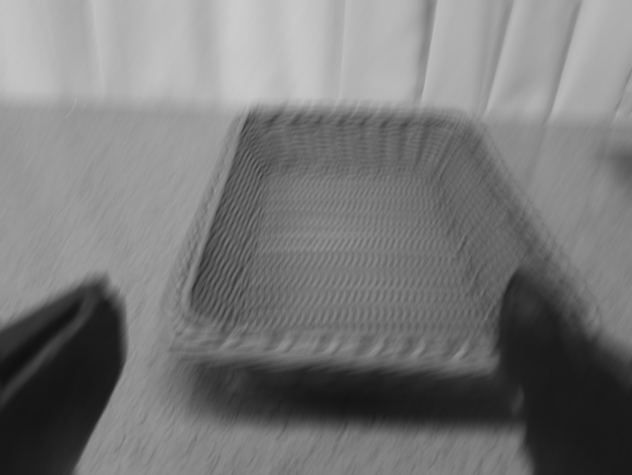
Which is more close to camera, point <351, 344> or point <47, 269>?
point <351, 344>

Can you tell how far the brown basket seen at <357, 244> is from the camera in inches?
17.2 inches

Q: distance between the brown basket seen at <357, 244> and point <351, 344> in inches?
7.1 inches

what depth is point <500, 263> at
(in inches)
14.9 inches

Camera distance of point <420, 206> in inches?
19.3 inches

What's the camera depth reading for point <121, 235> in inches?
17.7 inches

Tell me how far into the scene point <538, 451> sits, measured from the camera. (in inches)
3.5 inches

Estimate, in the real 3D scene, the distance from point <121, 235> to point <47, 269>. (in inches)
2.4 inches

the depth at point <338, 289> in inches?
15.3 inches

